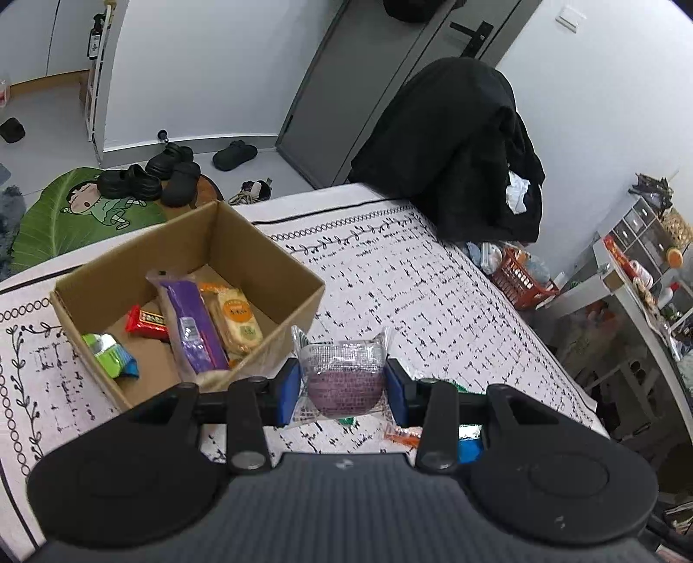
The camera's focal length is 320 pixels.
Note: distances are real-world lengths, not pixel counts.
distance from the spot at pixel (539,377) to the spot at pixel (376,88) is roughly 1142 mm
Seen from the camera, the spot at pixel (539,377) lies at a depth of 477 mm.
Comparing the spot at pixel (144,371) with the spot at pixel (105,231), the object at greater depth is the spot at pixel (105,231).
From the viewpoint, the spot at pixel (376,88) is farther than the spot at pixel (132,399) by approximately 859 mm.
